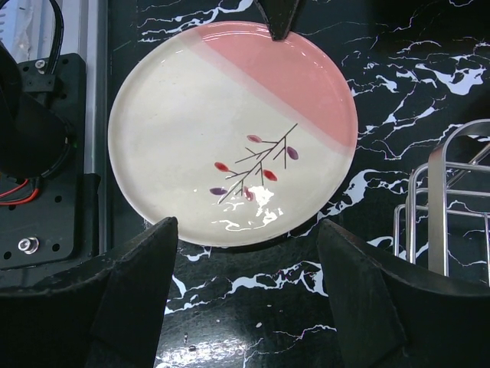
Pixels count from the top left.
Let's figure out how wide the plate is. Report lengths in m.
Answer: 0.211 meters.
